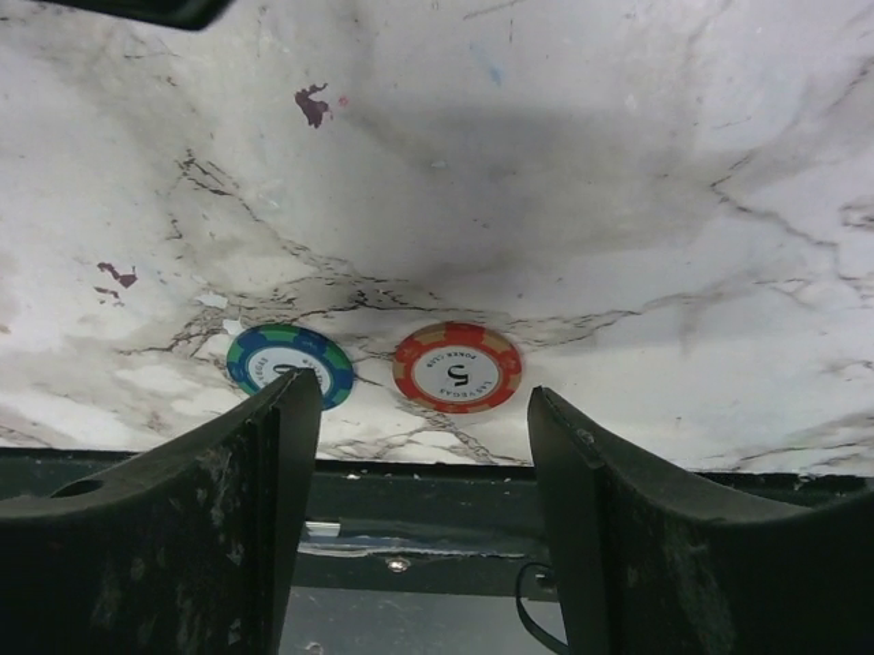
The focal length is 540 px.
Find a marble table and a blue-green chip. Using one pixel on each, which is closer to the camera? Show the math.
Marble table: at (615, 205), depth: about 12.4 cm
Blue-green chip: at (290, 363), depth: about 16.6 cm
Comparison: 12.4 < 16.6
Answer: marble table
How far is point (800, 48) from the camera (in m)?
0.10
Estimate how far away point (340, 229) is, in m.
0.13
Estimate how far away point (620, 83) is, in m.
0.10
